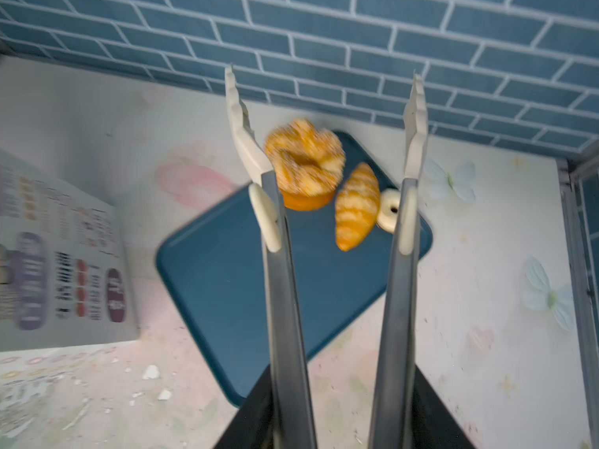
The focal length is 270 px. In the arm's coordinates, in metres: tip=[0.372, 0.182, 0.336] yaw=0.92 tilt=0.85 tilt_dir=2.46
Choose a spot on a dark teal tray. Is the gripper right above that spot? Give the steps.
Dark teal tray: at (209, 260)
Going straight down, the gripper lands at: (326, 348)
Offset right in the picture ≈ -0.186 m
Offset up in the picture ≈ 0.119 m
Picture right, in the arm's axes = (cos(yaw), sin(yaw)) = (cos(0.92), sin(0.92)) = (0.606, 0.796)
Picture up, in the arm's axes = (-sin(yaw), cos(yaw)) = (-0.796, 0.606)
Move = offset right × picture right + offset up × picture up = -0.186 × (0.606, 0.796) + 0.119 × (-0.796, 0.606) = (-0.207, -0.076) m
Target = tip + move = (0.372, 0.182) + (-0.207, -0.076) = (0.165, 0.106) m
Length of the move = √((-0.207)² + (-0.076)²) = 0.221 m
Lined up (within 0.02 m)? 0.221 ≥ 0.02, so no
